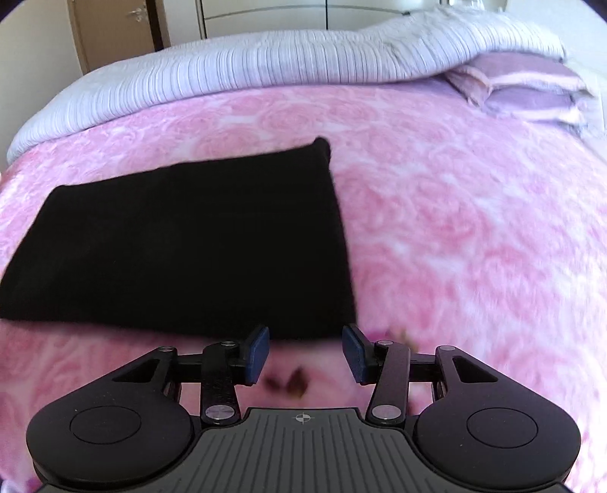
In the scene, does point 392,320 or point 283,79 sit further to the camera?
point 283,79

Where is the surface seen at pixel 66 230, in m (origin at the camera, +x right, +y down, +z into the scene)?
(-0.299, -0.041, 0.259)

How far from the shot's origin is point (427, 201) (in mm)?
291

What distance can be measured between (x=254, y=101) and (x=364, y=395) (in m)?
0.591

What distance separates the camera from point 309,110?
19.07 inches

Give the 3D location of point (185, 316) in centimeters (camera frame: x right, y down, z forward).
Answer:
(-8.6, 3.9, 18.9)

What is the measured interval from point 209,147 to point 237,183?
7.56 inches

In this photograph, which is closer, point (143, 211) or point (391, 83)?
point (143, 211)

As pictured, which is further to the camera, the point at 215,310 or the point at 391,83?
the point at 391,83

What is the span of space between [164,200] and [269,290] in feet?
0.569

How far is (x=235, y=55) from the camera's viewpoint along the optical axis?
1.760 feet

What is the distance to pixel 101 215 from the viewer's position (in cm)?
27.3

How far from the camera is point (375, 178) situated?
325 millimetres

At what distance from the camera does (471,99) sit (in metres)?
0.548

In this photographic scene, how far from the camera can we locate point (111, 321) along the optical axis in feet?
0.625

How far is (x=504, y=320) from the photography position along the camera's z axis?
187 millimetres

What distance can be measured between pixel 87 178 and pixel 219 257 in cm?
41.2

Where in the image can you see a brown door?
(113, 31)
